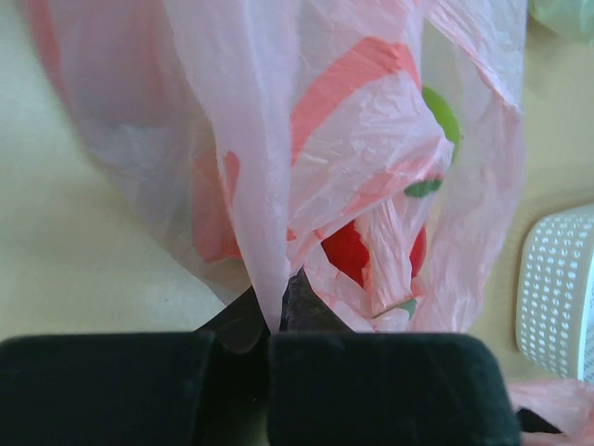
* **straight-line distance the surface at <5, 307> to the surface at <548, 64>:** 0.569m
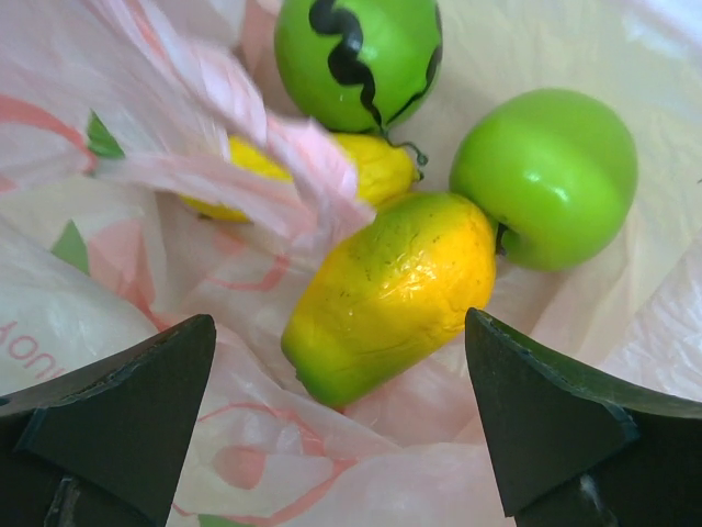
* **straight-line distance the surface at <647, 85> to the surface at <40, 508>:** 0.324m
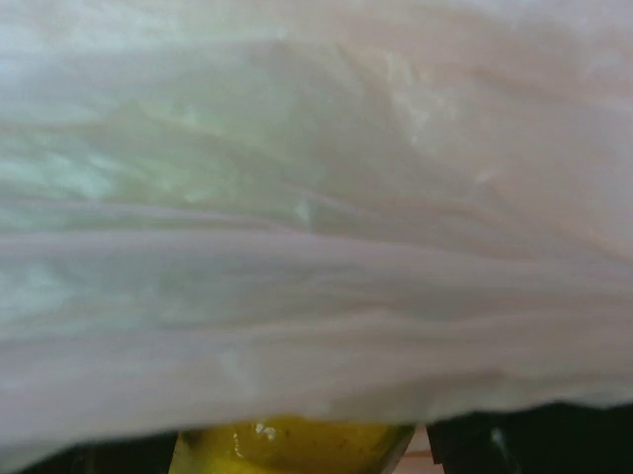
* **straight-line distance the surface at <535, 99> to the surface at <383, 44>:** 0.057m
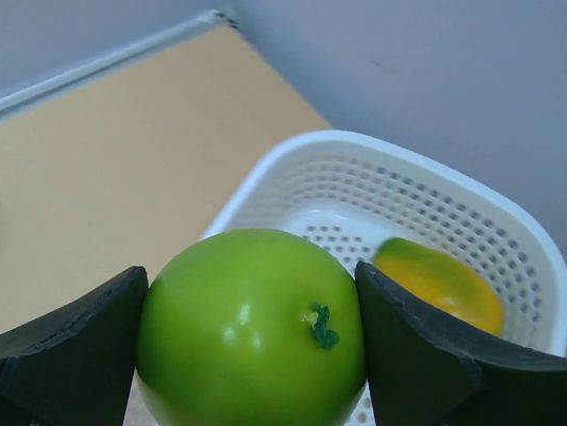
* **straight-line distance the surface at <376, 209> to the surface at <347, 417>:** 0.274m
